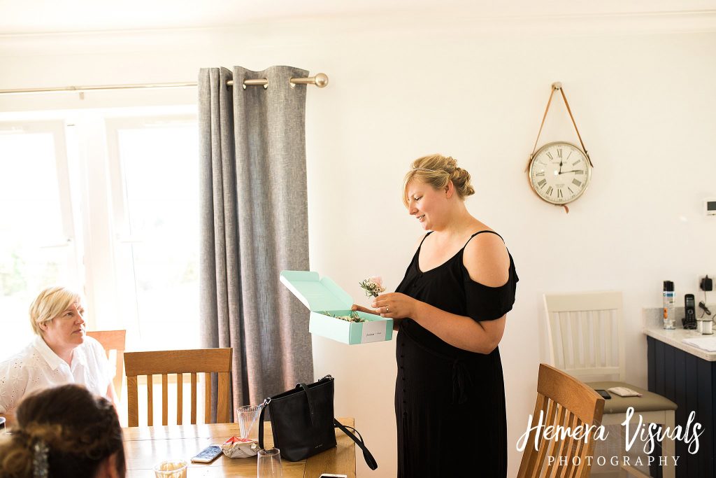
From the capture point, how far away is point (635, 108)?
2.79 meters

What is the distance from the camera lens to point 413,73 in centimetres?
276

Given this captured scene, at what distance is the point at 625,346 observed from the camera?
9.32ft

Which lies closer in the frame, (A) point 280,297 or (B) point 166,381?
(B) point 166,381

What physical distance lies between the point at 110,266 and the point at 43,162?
2.21ft

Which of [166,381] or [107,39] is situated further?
[107,39]

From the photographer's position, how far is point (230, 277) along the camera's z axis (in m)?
2.59

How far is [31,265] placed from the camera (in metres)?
2.90

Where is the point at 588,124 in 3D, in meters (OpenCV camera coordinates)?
(1.21, -0.60, 2.79)

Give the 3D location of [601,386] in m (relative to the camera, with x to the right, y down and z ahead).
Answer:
(1.20, 0.73, 2.61)

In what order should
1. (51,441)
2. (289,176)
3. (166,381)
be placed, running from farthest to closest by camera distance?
(289,176), (166,381), (51,441)

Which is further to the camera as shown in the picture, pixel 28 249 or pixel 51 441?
pixel 28 249

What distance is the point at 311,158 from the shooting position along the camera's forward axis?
278 centimetres

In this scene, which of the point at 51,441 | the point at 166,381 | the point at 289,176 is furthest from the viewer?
the point at 289,176

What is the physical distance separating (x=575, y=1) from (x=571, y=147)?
700 millimetres

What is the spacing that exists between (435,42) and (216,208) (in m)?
1.41

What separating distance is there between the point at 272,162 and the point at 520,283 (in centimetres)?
144

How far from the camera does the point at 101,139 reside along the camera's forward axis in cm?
287

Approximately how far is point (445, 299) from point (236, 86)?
1.55 metres

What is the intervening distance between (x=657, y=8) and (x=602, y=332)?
65.5 inches

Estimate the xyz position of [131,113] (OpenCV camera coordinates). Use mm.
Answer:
(-1213, -673, 2828)

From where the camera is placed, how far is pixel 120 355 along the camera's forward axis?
99.6 inches

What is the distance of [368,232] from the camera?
278 cm
